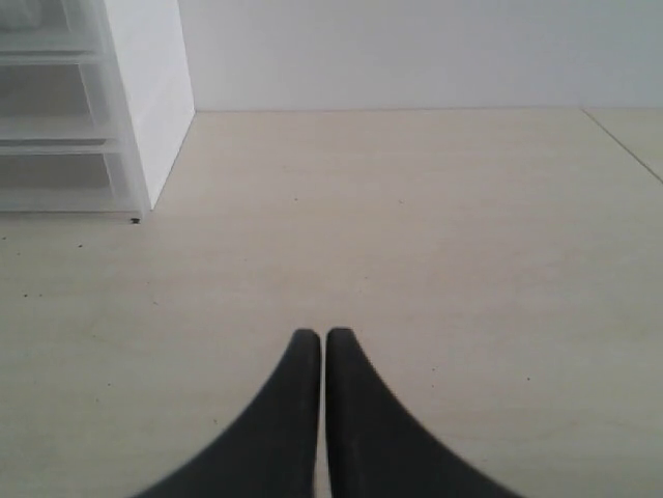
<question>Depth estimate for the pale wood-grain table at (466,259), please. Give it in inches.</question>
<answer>roughly 16.6 in</answer>
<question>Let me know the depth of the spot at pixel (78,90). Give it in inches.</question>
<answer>roughly 16.0 in</answer>
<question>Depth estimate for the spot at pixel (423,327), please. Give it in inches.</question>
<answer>roughly 14.2 in</answer>
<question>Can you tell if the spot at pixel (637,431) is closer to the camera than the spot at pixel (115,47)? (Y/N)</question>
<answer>Y</answer>
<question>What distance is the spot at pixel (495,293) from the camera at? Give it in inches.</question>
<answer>roughly 15.4 in</answer>
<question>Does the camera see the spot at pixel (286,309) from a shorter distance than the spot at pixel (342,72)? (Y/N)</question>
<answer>Y</answer>
